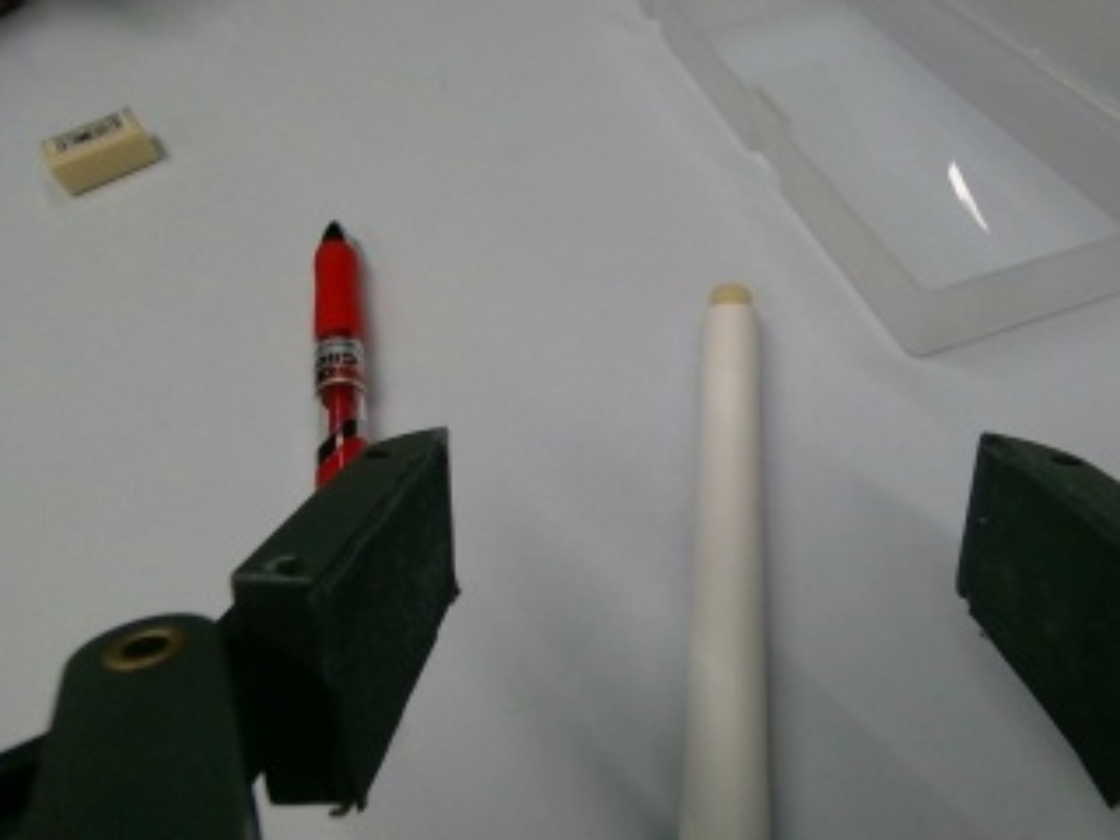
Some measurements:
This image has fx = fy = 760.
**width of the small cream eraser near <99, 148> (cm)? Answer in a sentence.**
In reality, the small cream eraser near <99, 148> is 2.1 cm wide.

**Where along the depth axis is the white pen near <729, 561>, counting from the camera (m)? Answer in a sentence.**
The camera sees the white pen near <729, 561> at a depth of 0.136 m.

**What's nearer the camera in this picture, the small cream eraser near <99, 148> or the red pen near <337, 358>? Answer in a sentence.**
In the comparison between the small cream eraser near <99, 148> and the red pen near <337, 358>, the closer to the camera is the red pen.

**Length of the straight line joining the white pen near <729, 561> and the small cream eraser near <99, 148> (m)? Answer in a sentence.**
The distance separating the white pen near <729, 561> and the small cream eraser near <99, 148> is roughly 0.266 m.

